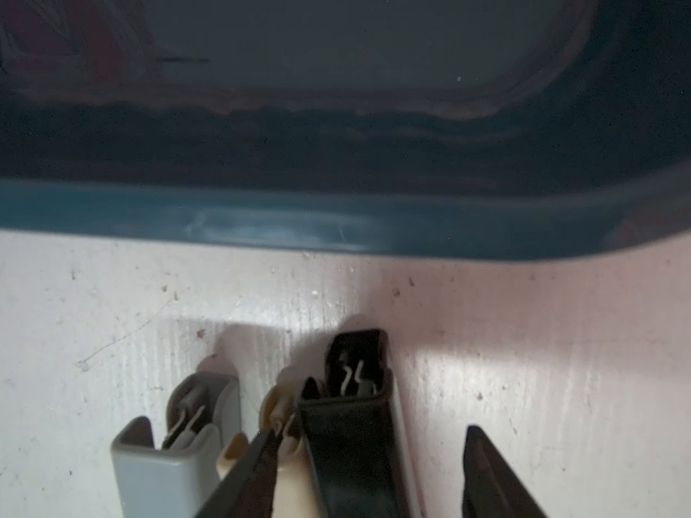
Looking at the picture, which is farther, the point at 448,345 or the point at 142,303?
the point at 142,303

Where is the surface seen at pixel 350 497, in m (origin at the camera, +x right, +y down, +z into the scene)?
(0.002, 0.063, 0.110)

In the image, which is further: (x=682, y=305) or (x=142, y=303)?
(x=142, y=303)

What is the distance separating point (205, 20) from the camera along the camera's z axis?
11.5cm

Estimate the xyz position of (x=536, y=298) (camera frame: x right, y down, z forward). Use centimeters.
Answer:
(6.3, 1.2, 11.6)

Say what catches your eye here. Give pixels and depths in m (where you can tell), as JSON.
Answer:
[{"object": "black pruning pliers", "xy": [359, 485], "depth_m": 0.108}, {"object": "worktop", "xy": [663, 393], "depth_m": 0.115}, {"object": "storage box", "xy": [263, 228]}, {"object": "beige pruning pliers", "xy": [288, 508], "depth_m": 0.115}, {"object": "grey pruning pliers", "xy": [159, 485], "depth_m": 0.121}]

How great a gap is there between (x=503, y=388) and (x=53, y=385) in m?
0.178

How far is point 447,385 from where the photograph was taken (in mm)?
130

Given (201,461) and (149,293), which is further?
(149,293)

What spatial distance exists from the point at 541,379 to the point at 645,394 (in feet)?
0.107

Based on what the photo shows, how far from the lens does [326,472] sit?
10.9cm

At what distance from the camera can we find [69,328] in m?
0.157

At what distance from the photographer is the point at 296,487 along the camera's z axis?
0.371 feet

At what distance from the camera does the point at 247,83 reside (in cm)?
11.7

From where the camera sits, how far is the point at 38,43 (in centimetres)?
12.8

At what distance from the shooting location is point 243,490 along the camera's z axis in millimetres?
77

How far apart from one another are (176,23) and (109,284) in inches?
3.56

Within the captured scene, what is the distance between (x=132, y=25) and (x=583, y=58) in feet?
0.451
